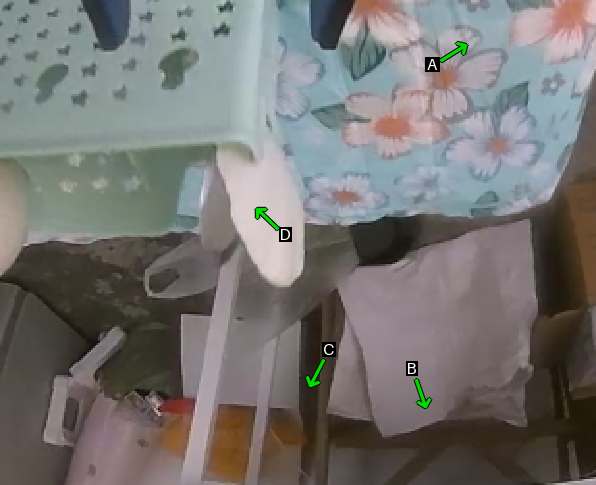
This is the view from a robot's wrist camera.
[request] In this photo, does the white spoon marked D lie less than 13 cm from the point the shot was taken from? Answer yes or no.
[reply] No.
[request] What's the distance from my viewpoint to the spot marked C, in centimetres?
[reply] Estimated at 162.3 cm.
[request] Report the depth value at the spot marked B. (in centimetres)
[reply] The depth is 126.5 cm.
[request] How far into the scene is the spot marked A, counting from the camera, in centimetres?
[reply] Around 28.7 cm.
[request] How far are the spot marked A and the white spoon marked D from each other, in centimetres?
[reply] Somewhere around 17.7 cm.
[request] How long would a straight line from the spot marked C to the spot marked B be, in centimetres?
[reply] Roughly 44.9 cm in a straight line.
